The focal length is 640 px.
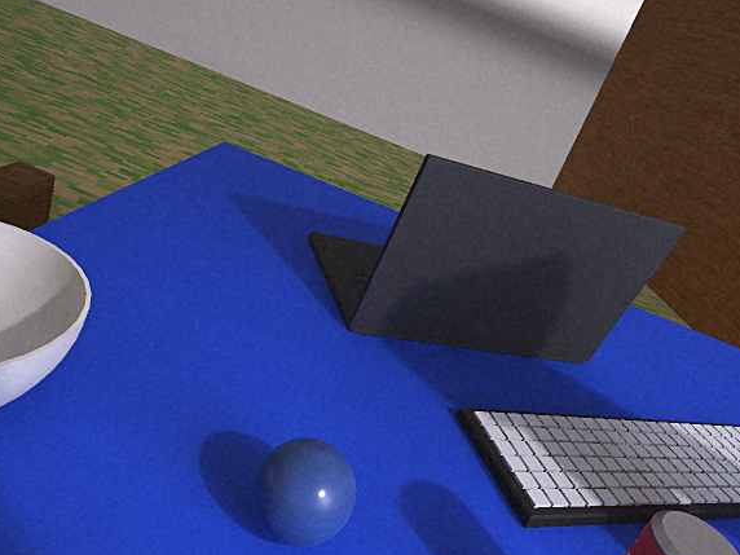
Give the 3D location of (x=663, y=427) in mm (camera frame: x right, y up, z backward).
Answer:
(321, -164, -695)

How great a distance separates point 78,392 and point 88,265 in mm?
188

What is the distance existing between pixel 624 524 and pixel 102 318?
48.3 centimetres

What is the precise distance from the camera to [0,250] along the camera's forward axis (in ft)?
1.606

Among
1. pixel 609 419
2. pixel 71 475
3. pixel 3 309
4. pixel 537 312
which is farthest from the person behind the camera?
pixel 537 312

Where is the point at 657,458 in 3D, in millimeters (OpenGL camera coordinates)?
(290, -182, -637)

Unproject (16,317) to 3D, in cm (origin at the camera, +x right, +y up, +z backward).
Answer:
(-26.2, -3.0, -48.3)

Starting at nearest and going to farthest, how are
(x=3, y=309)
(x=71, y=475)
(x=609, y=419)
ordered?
(x=71, y=475) → (x=3, y=309) → (x=609, y=419)

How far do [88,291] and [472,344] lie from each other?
0.430 m

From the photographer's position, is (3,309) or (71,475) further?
(3,309)

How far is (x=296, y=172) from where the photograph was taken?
1.093 meters

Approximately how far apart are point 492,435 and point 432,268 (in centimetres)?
17.6

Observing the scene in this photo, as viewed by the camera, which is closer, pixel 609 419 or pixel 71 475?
pixel 71 475

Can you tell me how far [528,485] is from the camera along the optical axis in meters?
0.524

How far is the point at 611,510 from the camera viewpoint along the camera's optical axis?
53.7cm

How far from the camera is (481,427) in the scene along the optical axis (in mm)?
581

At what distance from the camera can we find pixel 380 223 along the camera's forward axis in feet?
3.331

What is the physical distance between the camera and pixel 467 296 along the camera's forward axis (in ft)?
2.248

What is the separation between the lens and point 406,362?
0.664m

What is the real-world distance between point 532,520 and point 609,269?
12.77 inches

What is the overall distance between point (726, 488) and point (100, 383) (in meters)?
0.587

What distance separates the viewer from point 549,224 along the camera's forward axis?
650mm
